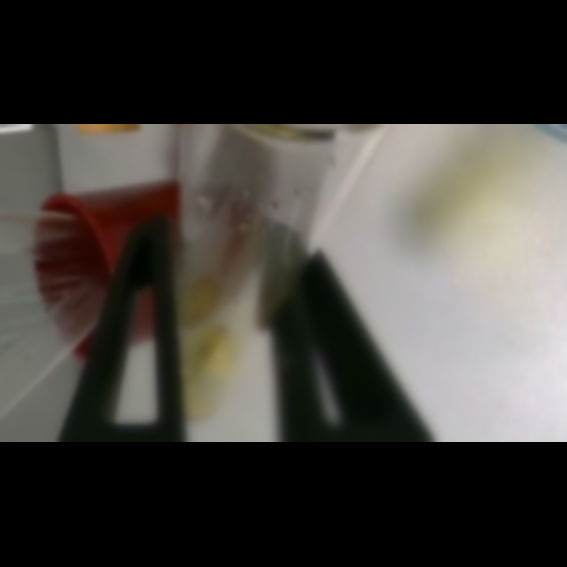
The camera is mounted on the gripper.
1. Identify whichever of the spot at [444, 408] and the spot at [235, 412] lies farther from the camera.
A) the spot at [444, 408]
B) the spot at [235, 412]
B) the spot at [235, 412]
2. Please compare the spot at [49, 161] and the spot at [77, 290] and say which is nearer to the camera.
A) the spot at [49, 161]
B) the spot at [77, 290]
B) the spot at [77, 290]
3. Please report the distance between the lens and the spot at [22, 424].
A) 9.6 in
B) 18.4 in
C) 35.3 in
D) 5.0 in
B) 18.4 in
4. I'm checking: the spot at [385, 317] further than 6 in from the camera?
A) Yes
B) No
A) Yes
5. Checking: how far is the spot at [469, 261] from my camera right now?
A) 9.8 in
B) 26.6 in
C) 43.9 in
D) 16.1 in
A) 9.8 in
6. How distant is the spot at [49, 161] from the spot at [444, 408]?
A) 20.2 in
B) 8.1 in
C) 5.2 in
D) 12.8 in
D) 12.8 in
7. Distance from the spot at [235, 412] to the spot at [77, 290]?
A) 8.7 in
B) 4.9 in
B) 4.9 in
